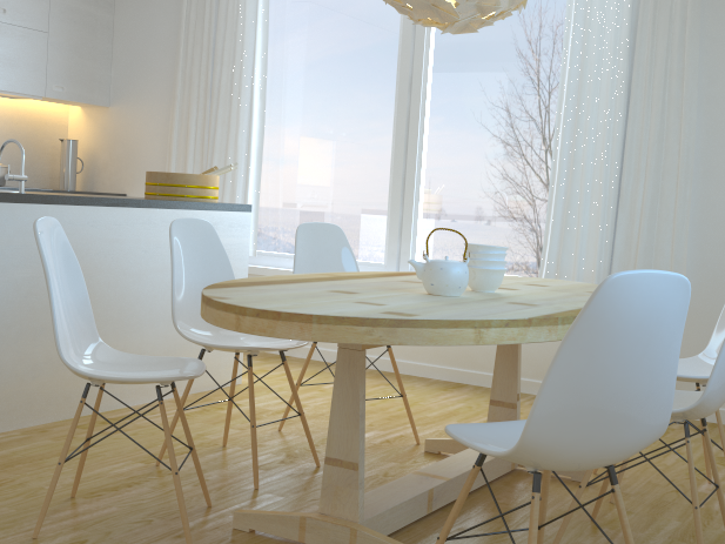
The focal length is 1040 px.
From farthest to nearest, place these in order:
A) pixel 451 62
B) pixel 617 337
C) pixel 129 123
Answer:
pixel 129 123, pixel 451 62, pixel 617 337

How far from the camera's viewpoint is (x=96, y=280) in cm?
448

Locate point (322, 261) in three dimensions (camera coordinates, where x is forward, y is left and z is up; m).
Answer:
(4.57, 0.18, 0.05)

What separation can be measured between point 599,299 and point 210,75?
5.00 metres

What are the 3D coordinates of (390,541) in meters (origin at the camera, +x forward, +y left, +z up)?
(2.88, -0.08, -0.74)

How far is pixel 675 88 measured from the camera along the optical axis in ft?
17.4

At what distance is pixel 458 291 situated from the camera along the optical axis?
10.6 ft

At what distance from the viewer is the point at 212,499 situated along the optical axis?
339 cm

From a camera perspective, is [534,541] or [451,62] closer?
[534,541]

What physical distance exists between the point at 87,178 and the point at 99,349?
4390 millimetres

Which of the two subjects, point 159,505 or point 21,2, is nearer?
point 159,505

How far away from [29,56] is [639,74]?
12.4 feet

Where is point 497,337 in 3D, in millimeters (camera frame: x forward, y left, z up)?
(2679, -346, -169)

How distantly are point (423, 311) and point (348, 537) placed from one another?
70 centimetres

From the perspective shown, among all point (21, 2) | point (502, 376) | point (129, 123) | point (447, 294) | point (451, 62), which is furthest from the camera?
point (129, 123)

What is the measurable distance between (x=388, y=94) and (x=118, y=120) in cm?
209

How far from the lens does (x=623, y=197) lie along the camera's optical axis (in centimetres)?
543

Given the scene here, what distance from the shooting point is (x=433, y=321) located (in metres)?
2.57

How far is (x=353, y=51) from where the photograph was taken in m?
6.40

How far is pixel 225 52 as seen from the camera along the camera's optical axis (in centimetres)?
664

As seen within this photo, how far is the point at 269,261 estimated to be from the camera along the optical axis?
6.70m

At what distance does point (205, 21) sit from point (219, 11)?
0.13 m

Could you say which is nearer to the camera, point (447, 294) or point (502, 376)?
point (447, 294)
